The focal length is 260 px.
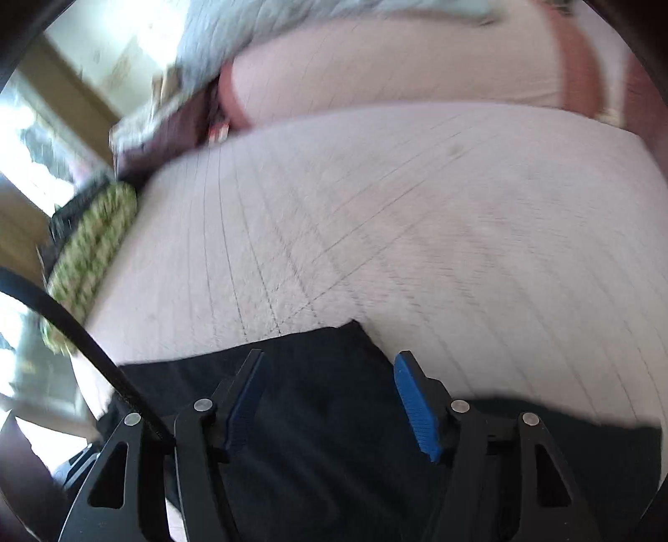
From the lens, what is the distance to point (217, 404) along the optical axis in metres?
0.075

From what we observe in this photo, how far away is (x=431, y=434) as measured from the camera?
67mm

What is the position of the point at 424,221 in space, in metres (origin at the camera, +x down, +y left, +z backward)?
(-0.059, -0.083, -0.211)

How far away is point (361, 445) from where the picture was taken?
0.468 ft

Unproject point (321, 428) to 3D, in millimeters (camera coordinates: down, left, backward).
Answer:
(96, 6, -157)

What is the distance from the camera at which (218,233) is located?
32.6 centimetres

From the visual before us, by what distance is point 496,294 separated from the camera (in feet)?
0.529

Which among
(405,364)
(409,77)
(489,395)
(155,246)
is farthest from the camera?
(155,246)

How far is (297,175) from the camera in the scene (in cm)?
31.1

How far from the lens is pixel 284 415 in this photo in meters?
0.168

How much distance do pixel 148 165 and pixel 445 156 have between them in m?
0.841

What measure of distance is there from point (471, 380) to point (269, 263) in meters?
0.215

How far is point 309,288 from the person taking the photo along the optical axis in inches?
9.00

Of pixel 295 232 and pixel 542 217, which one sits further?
pixel 295 232

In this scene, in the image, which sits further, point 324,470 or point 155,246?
point 155,246

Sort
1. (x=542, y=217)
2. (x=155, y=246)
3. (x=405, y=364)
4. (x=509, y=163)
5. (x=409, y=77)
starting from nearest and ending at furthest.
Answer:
1. (x=405, y=364)
2. (x=542, y=217)
3. (x=509, y=163)
4. (x=409, y=77)
5. (x=155, y=246)

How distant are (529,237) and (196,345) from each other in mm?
346

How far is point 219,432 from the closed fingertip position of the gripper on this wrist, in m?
0.074

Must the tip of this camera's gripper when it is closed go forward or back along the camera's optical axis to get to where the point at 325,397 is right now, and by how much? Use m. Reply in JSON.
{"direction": "forward", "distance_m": 0.040}

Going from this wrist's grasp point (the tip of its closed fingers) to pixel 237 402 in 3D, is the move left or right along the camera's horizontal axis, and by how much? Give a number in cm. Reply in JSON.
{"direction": "left", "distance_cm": 3.3}

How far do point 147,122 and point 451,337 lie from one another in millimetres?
878

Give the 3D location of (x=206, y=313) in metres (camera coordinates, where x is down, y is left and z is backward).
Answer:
(0.030, 0.141, -0.269)

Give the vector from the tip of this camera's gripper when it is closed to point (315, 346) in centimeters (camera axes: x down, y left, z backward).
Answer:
(0.8, 1.2, -6.4)

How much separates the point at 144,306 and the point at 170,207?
0.766 ft

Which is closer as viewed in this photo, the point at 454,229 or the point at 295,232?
the point at 454,229

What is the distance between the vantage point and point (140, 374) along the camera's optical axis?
0.250 meters

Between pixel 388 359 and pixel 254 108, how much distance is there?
1.923 feet
